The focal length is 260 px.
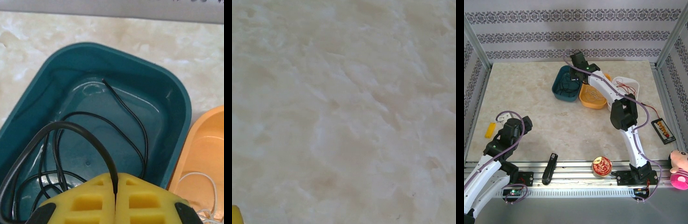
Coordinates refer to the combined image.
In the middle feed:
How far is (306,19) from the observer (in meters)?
0.320

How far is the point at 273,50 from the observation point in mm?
288

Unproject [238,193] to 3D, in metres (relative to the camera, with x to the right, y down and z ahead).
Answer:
(-0.086, 0.067, 0.212)

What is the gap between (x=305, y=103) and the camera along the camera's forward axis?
0.264 m

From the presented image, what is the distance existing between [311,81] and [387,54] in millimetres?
106

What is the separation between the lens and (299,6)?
328 millimetres

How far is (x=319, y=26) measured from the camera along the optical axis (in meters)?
0.318

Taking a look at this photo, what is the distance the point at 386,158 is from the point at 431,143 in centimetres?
5.7

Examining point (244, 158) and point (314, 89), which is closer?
point (244, 158)

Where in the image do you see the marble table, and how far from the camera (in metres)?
[359, 99], 0.280 metres

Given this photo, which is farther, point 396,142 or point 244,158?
point 396,142

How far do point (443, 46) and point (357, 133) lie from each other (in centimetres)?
19.2

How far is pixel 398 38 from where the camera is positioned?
33.8cm

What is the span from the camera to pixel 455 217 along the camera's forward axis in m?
0.236

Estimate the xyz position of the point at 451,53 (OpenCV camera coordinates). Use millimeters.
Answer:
(149, -82, 347)

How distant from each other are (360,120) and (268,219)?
0.415ft

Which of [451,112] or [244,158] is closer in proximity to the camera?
[244,158]

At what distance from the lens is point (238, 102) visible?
25.1cm
